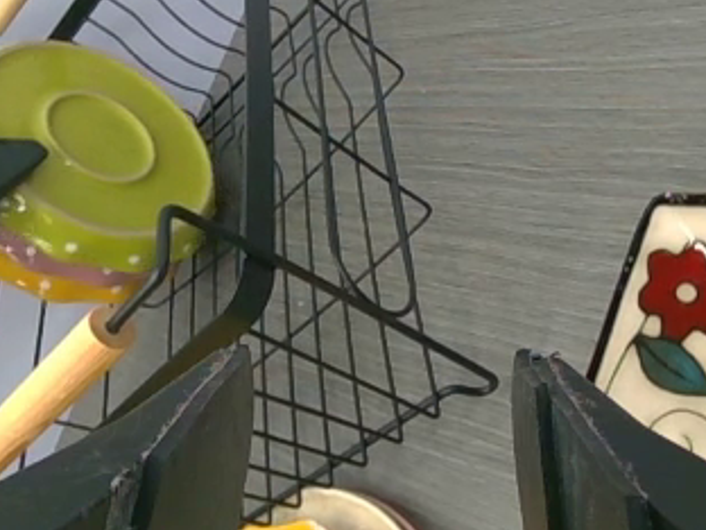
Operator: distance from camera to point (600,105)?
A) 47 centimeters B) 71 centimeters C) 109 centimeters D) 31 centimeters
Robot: A) 47 centimeters
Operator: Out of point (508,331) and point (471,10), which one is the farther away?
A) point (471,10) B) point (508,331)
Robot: A) point (471,10)
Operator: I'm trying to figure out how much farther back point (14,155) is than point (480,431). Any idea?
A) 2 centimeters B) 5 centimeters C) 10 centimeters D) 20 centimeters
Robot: C) 10 centimeters
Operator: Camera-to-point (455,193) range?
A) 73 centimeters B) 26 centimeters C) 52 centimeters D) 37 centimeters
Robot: C) 52 centimeters
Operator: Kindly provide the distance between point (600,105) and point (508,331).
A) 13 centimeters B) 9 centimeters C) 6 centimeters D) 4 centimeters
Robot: A) 13 centimeters
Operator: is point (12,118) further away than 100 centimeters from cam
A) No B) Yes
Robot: A) No
